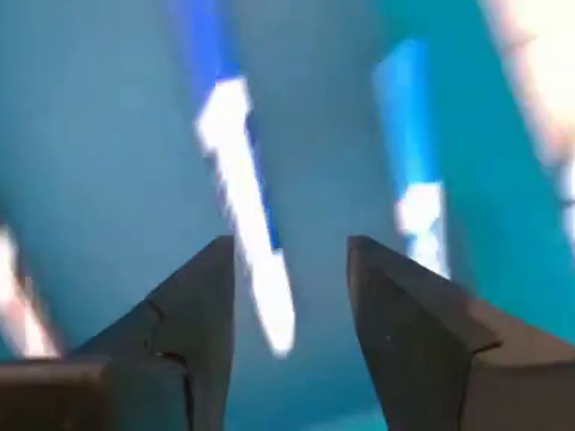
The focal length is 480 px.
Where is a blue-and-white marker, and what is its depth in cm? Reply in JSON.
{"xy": [225, 104], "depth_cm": 17.2}
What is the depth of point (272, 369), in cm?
19.5
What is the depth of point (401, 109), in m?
0.16
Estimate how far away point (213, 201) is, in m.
0.18
